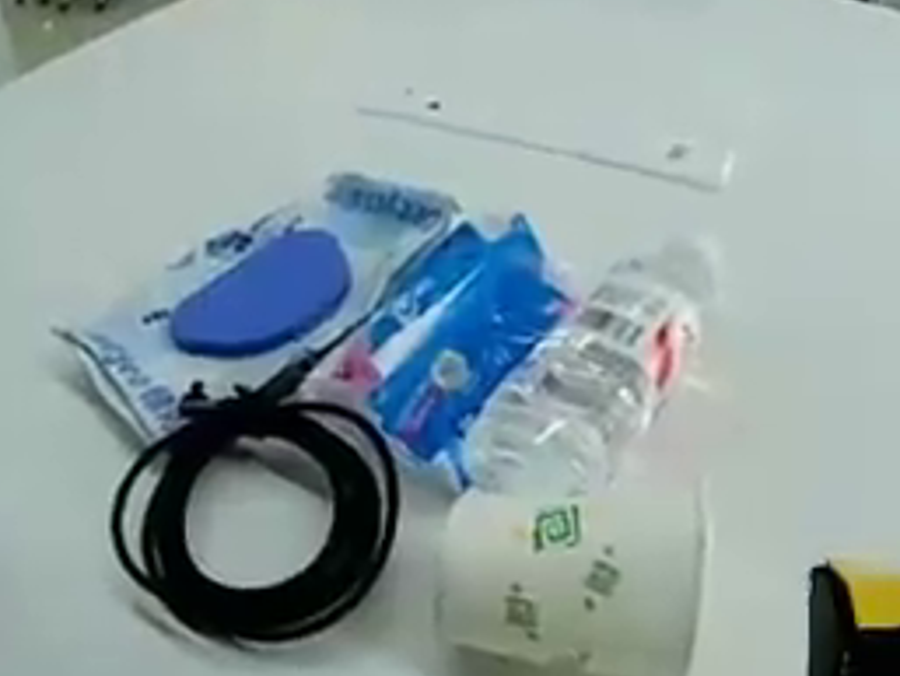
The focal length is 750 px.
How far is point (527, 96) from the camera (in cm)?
61.8
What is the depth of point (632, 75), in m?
0.641
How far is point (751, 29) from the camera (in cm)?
72.8
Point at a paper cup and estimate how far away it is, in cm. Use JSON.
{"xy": [562, 583], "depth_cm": 21.4}
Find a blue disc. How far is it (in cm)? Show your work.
Position in the image: (250, 309)
Endpoints: (193, 352), (343, 248)
Span in pixels = √((343 − 193)² + (352 − 248)²) = 183 px
Real span ≈ 10.7 cm
Depth = focal length × real span / span in pixels = 750 × 10.7 / 183 = 43.9 cm
